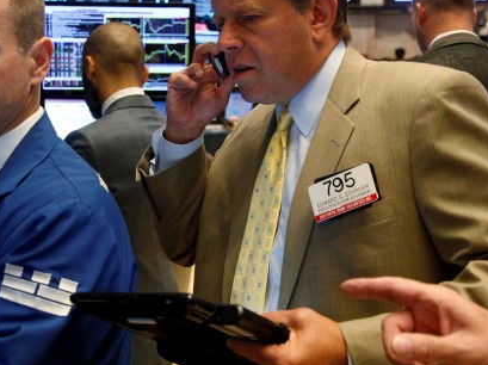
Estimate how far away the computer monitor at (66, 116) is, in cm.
360.4
